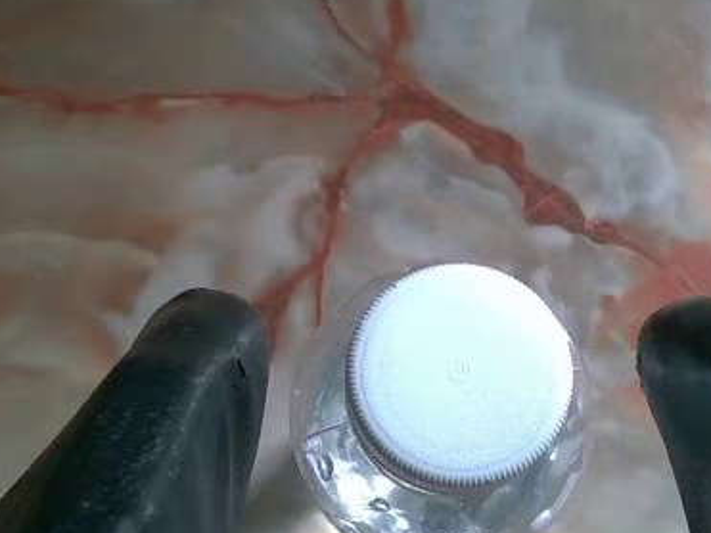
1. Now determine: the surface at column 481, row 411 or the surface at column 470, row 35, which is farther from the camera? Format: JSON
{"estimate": "surface at column 470, row 35"}
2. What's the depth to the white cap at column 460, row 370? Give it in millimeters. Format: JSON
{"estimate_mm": 94}
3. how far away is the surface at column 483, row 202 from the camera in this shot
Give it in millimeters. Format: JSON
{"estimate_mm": 242}
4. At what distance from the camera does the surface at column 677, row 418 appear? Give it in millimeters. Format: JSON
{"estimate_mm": 94}
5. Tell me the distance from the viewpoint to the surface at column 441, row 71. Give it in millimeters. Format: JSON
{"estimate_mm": 255}
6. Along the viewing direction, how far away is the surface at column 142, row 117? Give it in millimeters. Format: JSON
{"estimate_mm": 257}
